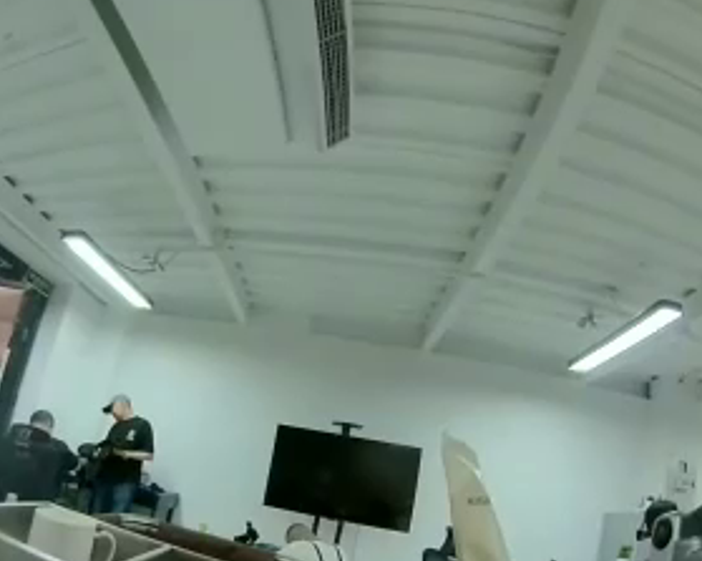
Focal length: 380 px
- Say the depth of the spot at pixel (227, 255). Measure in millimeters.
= 2968
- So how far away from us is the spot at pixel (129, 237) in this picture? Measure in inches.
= 114.4
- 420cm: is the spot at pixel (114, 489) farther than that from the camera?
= no
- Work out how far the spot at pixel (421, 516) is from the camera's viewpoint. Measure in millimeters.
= 3192
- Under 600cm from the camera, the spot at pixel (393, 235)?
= yes
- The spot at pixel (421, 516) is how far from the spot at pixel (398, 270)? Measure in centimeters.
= 218.9
